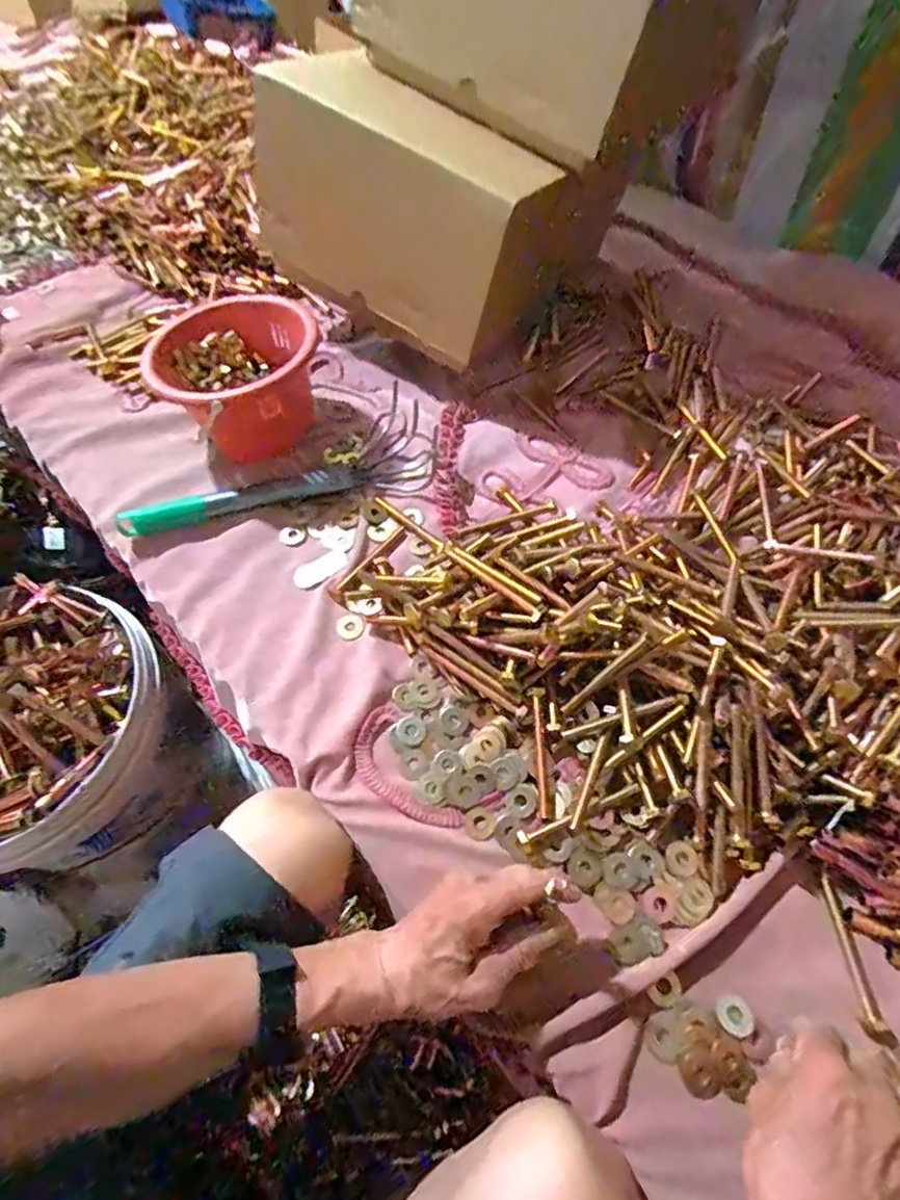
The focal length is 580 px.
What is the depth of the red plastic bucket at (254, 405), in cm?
62.9
